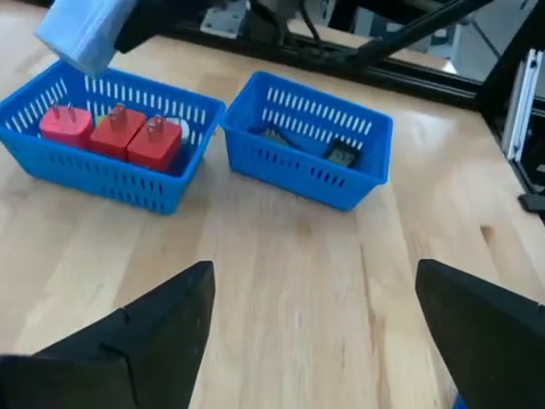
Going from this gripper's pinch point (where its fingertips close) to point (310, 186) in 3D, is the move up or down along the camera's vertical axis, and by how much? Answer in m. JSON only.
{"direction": "up", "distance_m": 0.036}

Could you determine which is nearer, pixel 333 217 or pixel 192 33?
pixel 333 217

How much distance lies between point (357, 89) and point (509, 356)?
502 millimetres

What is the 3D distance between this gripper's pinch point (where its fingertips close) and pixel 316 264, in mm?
202

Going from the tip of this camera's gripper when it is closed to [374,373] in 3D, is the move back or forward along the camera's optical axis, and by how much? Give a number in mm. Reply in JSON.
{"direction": "forward", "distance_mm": 146}

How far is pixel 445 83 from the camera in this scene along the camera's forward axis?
1.871ft

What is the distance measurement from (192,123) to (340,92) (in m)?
0.246

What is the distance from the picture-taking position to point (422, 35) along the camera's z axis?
487 millimetres

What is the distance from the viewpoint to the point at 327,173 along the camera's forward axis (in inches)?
12.47

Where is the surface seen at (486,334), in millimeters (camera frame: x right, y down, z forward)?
(44, 27, 74)

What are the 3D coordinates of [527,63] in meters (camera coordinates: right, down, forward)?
(0.345, -0.192, 0.488)

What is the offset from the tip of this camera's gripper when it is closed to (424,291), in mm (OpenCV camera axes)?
(30, 4, -8)

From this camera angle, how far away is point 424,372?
26.3 centimetres

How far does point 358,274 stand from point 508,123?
1.198 feet

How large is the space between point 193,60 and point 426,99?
343 millimetres

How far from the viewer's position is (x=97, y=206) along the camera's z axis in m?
0.301

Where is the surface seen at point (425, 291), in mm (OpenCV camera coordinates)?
(42, 24, 100)

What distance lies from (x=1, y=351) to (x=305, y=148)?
0.310 m

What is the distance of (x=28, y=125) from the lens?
0.299 metres

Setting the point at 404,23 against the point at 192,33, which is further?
the point at 404,23

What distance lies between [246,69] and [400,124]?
217 millimetres

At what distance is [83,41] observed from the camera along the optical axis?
0.208 metres

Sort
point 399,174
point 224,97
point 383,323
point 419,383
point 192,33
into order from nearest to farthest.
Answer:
point 419,383
point 383,323
point 399,174
point 224,97
point 192,33

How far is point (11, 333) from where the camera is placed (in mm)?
227

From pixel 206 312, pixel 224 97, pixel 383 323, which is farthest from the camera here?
pixel 224 97

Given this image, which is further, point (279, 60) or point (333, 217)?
point (279, 60)

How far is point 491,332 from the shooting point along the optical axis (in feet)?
0.239
